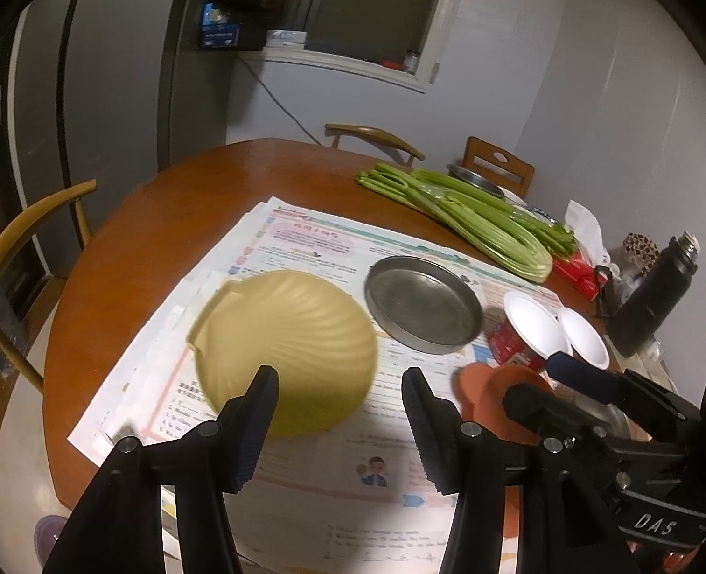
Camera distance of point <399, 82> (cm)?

The depth is 112.5 cm.

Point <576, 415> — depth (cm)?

8.1 cm.

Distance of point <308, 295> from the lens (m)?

Depth: 0.263 m.

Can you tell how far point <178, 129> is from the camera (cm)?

Around 73.4 cm.

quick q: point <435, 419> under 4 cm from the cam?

no

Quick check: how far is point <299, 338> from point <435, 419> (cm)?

approx 17.1 cm

